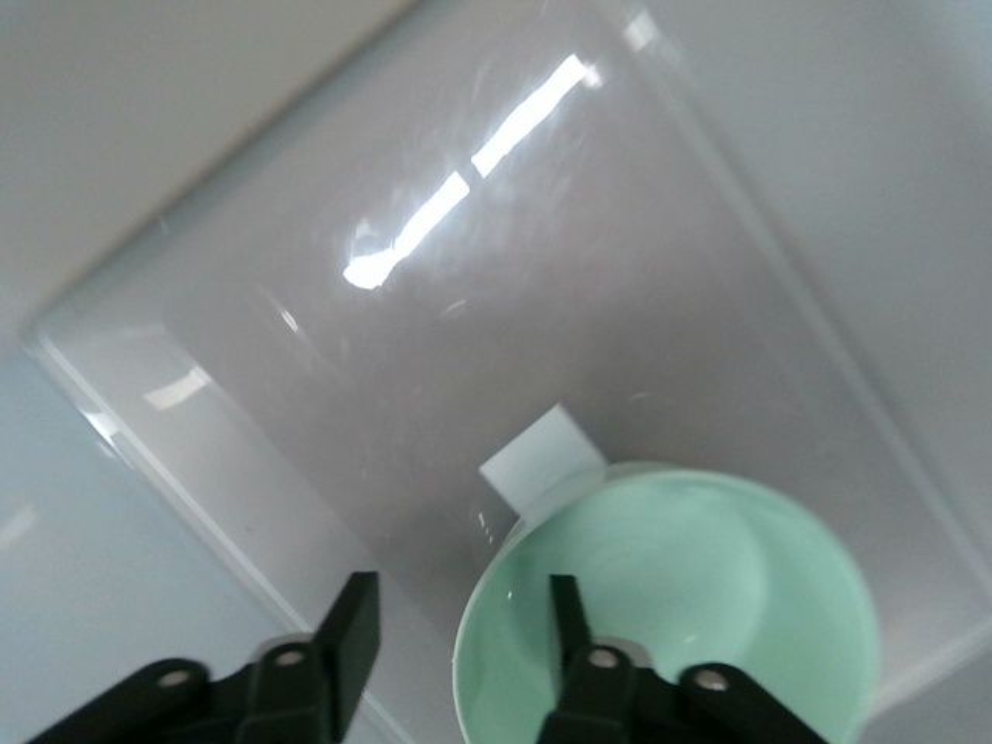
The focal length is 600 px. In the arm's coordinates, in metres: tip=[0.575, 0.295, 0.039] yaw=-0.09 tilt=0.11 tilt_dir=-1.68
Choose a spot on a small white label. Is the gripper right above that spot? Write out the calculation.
Small white label: at (538, 451)
Going straight down, the gripper lands at: (471, 530)
Offset right in the image ≈ 0.024 m
Offset up in the image ≈ 0.027 m
Image right, in the arm's axes = (cos(yaw), sin(yaw)) = (cos(-0.09), sin(-0.09)) = (0.996, -0.090)
Image up, in the arm's axes = (-sin(yaw), cos(yaw)) = (0.090, 0.996)
Move = offset right * image right + offset up * image up = 0.024 * (0.996, -0.090) + 0.027 * (0.090, 0.996) = (0.026, 0.025) m
Goal = tip + move = (0.575, 0.295) + (0.026, 0.025) = (0.601, 0.320) m
Length of the move = sqrt(0.026^2 + 0.025^2) = 0.036 m
Lined up (within 0.02 m)? 0.036 >= 0.02, so no
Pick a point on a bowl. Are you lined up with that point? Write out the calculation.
Bowl: at (682, 605)
Going straight down, the gripper lands at: (471, 530)
Offset right in the image ≈ 0.076 m
Offset up in the image ≈ -0.031 m
Image right, in the arm's axes = (cos(yaw), sin(yaw)) = (cos(-0.09), sin(-0.09)) = (0.996, -0.090)
Image up, in the arm's axes = (-sin(yaw), cos(yaw)) = (0.090, 0.996)
Move = offset right * image right + offset up * image up = 0.076 * (0.996, -0.090) + (-0.031) * (0.090, 0.996) = (0.073, -0.038) m
Goal = tip + move = (0.575, 0.295) + (0.073, -0.038) = (0.648, 0.257) m
Length of the move = sqrt(0.073^2 + (-0.038)^2) = 0.082 m
Lined up (within 0.02 m)? 0.082 >= 0.02, so no
